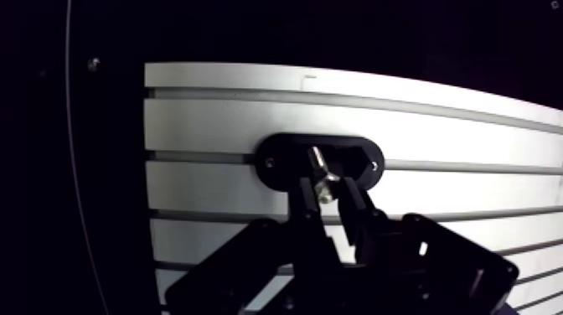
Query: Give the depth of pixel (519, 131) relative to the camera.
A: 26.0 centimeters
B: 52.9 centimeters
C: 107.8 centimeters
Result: A
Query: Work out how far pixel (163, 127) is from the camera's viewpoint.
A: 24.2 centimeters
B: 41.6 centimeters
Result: A
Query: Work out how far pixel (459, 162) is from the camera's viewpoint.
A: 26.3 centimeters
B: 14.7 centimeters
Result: A
